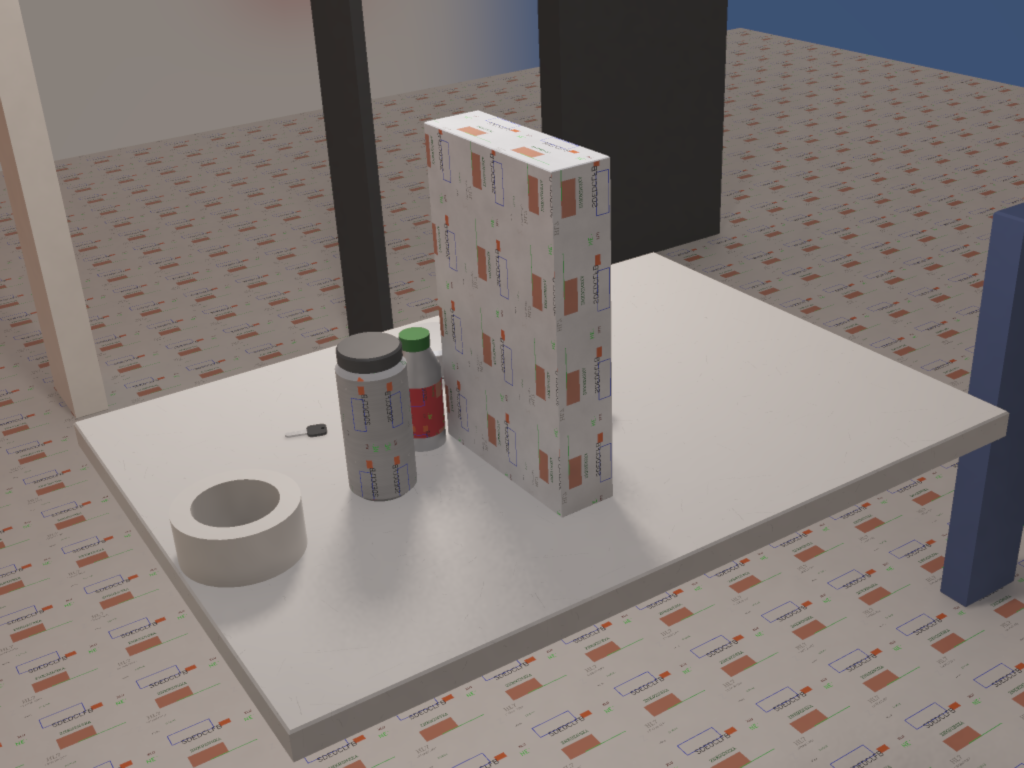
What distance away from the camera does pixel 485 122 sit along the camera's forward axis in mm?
1080

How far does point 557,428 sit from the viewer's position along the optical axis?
3.452 feet

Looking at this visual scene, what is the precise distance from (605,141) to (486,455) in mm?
2673

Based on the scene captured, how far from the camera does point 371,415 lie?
3.551 ft

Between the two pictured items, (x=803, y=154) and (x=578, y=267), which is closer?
(x=578, y=267)

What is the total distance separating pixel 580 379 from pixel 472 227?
0.541 feet

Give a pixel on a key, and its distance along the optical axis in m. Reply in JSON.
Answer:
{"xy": [310, 431], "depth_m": 1.248}

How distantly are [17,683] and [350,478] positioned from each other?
4.641 feet

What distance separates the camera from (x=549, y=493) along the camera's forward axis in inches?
43.21

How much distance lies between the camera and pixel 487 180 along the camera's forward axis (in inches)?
40.51

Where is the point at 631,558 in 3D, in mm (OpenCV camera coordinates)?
(101, 147, 1034)

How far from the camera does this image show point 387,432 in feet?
3.587

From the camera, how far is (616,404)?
1277 millimetres

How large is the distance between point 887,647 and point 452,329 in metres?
1.391

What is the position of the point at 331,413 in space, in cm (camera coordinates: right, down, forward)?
(-18.9, 3.1, 128.7)

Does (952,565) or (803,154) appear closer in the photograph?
(952,565)

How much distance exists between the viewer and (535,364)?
3.450 ft

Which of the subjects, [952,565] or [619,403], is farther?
[952,565]
